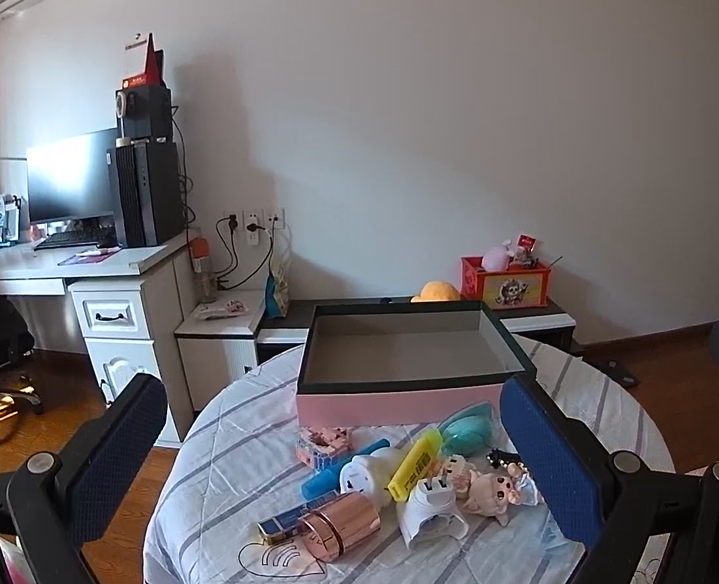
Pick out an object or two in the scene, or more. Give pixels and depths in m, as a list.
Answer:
- far-edge pink box (399,402): 0.441 m
- wood floor (14,419): 1.296 m

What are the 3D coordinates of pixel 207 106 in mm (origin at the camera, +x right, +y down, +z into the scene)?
(-613, -751, 1433)

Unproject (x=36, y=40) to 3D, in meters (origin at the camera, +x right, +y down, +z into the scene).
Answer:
(-1.633, -1.254, 1.238)

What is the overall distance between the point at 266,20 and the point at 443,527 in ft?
5.641

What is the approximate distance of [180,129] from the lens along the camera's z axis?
1.455 m

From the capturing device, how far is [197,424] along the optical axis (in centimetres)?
44.4

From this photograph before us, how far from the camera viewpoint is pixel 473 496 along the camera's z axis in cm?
31.3

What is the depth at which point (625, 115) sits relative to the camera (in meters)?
1.495

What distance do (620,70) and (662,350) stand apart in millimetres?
1524

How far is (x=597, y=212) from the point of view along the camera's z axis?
163.7 cm

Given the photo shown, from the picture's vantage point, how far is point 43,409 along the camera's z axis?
1.409 meters

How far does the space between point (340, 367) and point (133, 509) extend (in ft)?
3.405

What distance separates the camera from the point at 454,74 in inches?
56.61

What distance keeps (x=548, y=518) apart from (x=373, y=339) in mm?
407

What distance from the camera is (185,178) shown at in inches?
59.82

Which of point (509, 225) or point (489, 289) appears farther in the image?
point (509, 225)

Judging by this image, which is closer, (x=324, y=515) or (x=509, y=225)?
(x=324, y=515)

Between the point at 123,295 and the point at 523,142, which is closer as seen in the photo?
the point at 123,295
